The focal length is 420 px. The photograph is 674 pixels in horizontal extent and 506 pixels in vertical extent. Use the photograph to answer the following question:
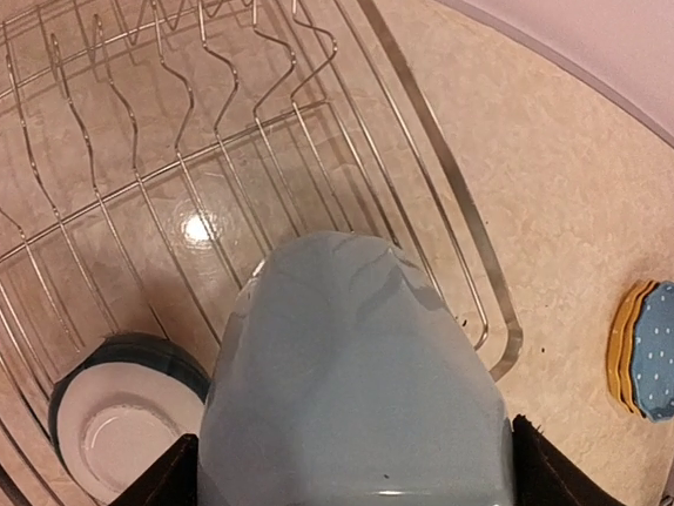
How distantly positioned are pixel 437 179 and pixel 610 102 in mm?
349

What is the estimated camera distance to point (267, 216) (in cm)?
30.4

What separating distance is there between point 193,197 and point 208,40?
0.13 metres

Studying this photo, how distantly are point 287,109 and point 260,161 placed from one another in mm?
48

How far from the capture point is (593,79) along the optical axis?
0.47 meters

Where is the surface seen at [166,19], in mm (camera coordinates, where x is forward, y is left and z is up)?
(277, 138, 186)

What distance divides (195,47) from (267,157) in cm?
10.8

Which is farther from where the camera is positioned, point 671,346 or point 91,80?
point 671,346

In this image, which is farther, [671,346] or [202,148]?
[671,346]

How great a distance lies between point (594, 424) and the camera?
44.4 cm

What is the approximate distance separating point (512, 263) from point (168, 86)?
0.35m

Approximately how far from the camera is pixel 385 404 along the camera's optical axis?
7.7cm

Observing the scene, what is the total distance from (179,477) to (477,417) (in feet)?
0.22

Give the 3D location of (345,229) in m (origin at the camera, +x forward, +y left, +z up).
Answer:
(0.326, -0.007, 0.018)

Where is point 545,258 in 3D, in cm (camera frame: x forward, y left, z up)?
(40.5, -22.2, -0.7)

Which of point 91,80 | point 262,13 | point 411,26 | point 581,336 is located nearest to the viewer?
point 91,80

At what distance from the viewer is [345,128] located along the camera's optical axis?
1.076 ft

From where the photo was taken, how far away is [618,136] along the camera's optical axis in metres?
0.47

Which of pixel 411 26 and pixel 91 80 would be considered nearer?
pixel 91 80

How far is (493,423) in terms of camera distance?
0.276ft

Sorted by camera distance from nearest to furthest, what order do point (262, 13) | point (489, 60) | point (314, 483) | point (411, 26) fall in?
point (314, 483) → point (262, 13) → point (411, 26) → point (489, 60)

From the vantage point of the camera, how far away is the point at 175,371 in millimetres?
212

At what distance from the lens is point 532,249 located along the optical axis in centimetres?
39.8
